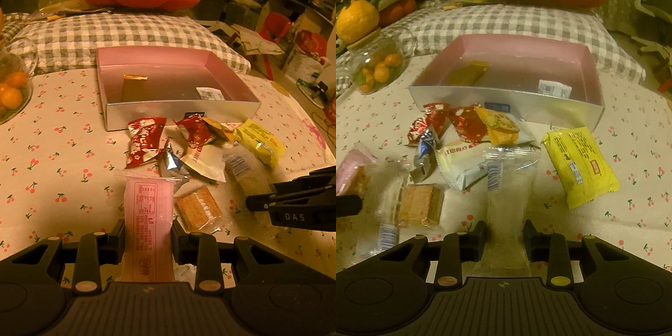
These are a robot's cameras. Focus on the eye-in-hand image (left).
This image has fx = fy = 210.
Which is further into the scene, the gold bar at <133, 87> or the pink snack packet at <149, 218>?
The gold bar.
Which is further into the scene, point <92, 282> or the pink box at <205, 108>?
The pink box at <205, 108>.
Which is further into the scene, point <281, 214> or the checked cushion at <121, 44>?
The checked cushion at <121, 44>.
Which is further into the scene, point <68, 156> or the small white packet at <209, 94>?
The small white packet at <209, 94>.
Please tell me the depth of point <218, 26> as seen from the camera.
1.585 metres.
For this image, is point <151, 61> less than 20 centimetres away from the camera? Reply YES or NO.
NO.
